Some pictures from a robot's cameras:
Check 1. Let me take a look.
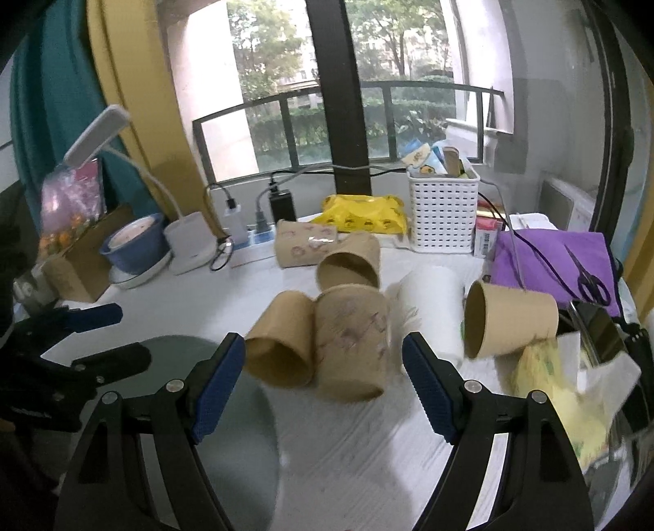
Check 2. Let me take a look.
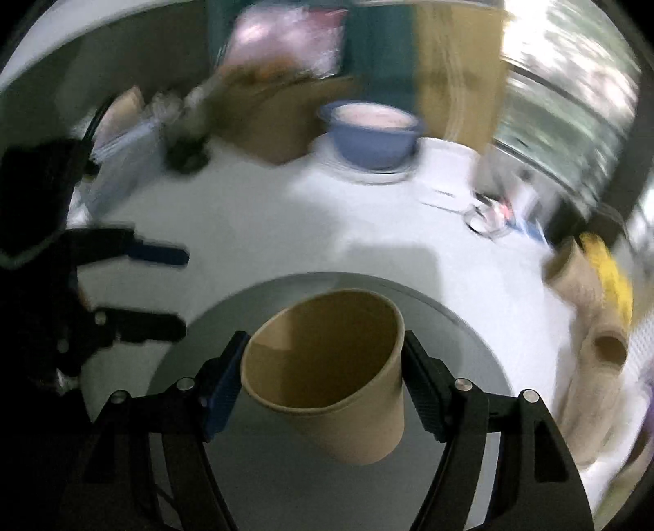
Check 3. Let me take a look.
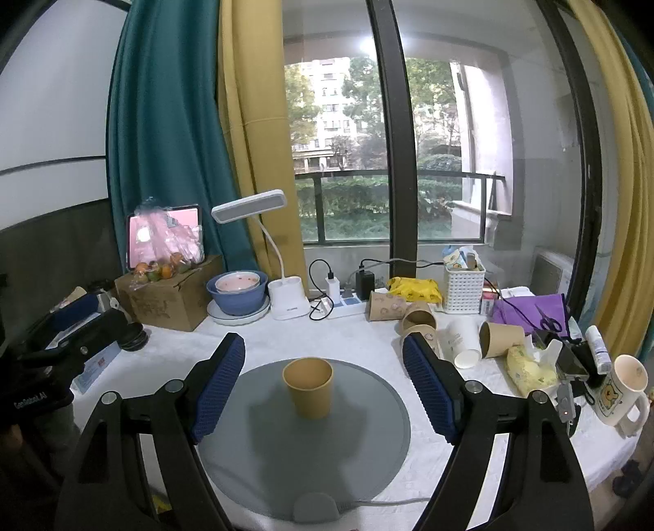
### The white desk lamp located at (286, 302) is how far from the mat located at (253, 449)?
39.7 centimetres.

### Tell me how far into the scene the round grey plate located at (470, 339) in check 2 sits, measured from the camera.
19.1 centimetres.

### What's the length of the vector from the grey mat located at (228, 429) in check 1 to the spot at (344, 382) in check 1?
11.7 centimetres.

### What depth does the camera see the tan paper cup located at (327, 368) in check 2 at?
13.7 centimetres.

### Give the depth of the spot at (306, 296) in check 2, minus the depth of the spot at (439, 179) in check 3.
-59.8 centimetres.

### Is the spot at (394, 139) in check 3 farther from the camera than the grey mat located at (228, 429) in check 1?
Yes.

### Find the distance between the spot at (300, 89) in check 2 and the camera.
30.9 centimetres.

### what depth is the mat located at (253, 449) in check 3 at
26.3 centimetres.

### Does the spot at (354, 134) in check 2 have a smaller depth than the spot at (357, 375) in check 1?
No.

